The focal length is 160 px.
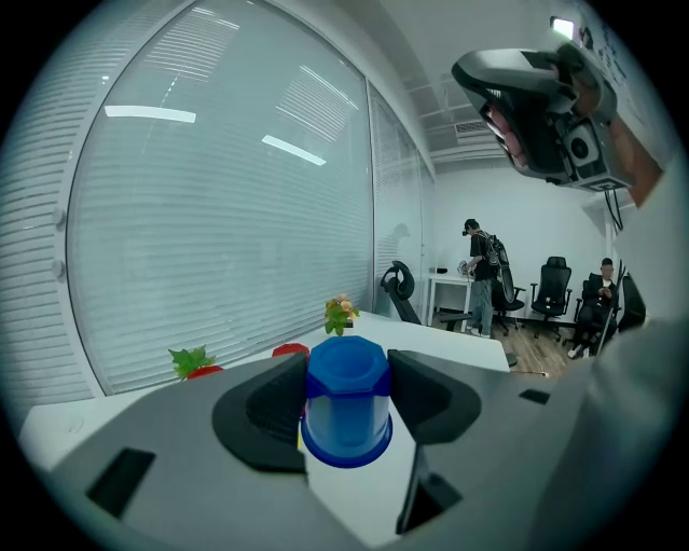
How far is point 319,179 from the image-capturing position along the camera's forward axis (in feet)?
1.743

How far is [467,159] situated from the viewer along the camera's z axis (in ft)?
6.049

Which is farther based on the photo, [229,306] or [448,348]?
[448,348]

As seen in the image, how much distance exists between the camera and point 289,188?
17.65 inches

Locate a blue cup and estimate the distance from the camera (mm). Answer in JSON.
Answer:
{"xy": [347, 410], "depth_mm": 65}

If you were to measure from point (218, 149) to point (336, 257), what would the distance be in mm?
514

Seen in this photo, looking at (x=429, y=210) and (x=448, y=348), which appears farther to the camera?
(x=429, y=210)

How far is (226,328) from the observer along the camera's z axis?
1.142 feet

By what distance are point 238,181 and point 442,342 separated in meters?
0.735

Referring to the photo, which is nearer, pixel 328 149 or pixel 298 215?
pixel 298 215

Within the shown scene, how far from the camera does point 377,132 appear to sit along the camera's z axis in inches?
31.34

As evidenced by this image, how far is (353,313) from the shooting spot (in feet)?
1.451

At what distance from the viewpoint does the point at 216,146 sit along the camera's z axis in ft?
0.885

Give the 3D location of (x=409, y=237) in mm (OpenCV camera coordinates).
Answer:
(525, -307, 1244)

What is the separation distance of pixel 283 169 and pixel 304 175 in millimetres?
82

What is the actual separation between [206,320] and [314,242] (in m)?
0.394

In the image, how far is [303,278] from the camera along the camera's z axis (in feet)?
1.722

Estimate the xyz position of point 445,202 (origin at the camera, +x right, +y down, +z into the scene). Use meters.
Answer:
(1.689, -1.224, 2.303)
